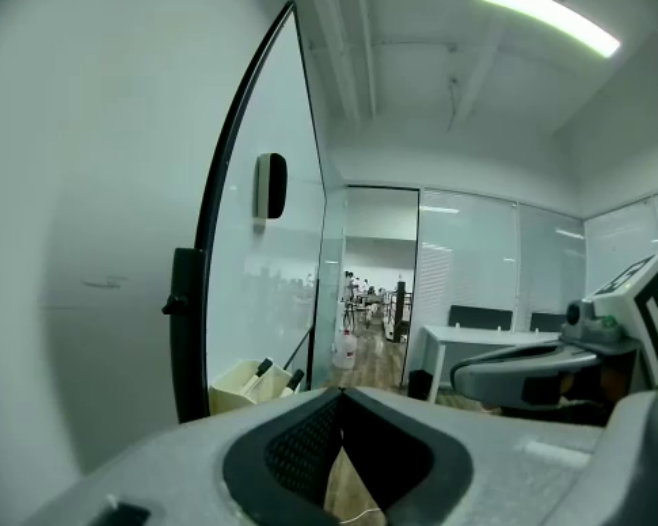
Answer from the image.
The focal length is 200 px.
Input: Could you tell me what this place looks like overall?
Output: It is a bright indoor room with white walls, glass partitions and a wood-look floor. A black-framed whiteboard stands on the left, and a white desk sits near the partitions on the right. An open doorway leads to another space with more equipment in it.
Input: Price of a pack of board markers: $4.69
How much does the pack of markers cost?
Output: It costs $4.69.
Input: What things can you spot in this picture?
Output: I can see a whiteboard with a black frame, a pale bin, a white desk, glass partitions, a ceiling light, a doorway and some grey and black machinery.
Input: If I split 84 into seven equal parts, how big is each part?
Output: Each part is 12, because 84 divided by 7 equals 12.
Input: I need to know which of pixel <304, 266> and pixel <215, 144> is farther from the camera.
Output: Pixel <304, 266>
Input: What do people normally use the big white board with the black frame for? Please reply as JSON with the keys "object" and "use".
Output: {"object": "whiteboard", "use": "writing and drawing with erasable markers"}
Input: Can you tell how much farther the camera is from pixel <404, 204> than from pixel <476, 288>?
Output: 58 centimeters
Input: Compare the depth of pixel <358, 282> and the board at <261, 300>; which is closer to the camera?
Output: The board at <261, 300>
